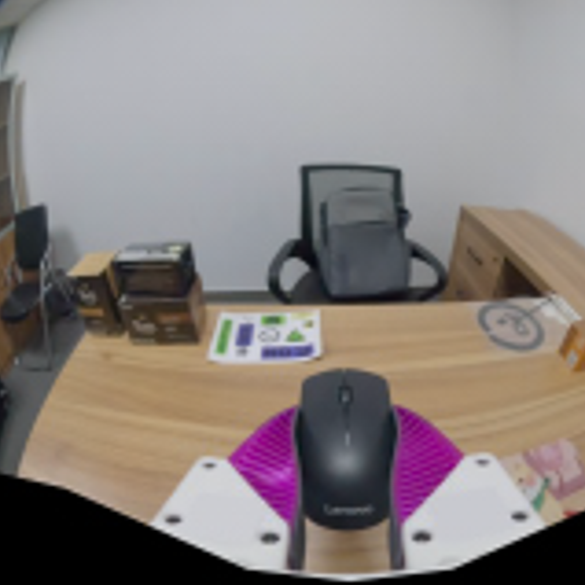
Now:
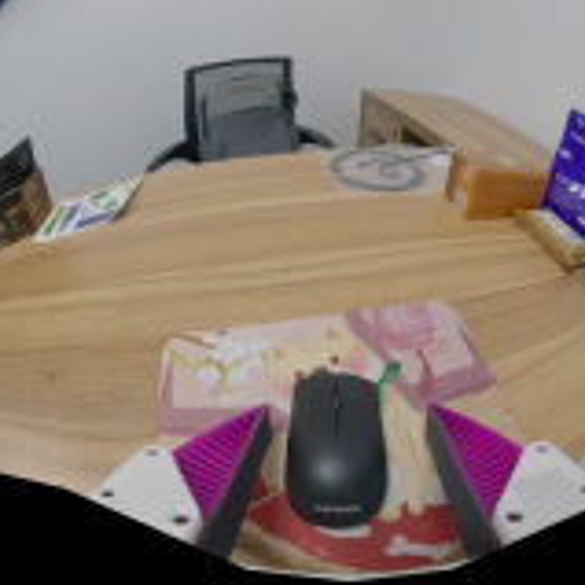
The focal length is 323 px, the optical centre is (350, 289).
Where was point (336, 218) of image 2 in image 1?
[500, 378]
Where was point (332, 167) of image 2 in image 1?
[481, 323]
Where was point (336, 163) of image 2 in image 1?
[482, 318]
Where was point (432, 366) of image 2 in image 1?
[563, 477]
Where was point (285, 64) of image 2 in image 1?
[395, 175]
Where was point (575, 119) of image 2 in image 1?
out of view
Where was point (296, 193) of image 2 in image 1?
[466, 352]
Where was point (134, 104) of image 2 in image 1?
[235, 182]
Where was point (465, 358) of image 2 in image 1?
[577, 471]
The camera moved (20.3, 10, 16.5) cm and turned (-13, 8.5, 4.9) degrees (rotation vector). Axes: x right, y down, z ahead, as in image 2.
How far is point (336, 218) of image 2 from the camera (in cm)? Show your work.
In image 1: (500, 378)
Lens distortion: too large to triangulate
Depth ≈ 38.4 cm
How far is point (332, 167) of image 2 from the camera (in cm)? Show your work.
In image 1: (481, 323)
Lens distortion: too large to triangulate
Depth ≈ 49.4 cm
